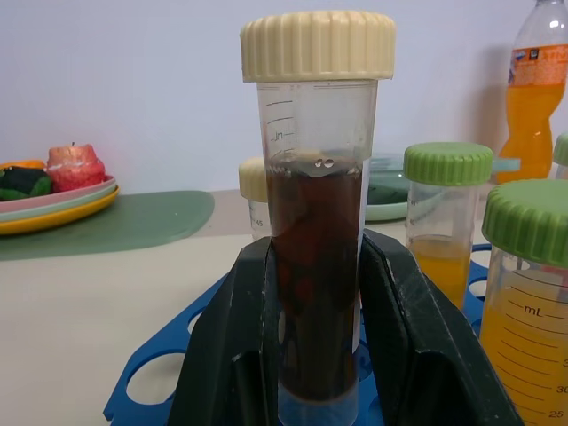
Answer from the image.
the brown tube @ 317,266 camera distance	8.4 cm
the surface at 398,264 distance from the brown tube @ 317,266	1.9 cm
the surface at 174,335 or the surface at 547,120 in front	The surface at 174,335
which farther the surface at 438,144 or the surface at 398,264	The surface at 438,144
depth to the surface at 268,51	7.0 cm
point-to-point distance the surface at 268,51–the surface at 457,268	12.6 cm
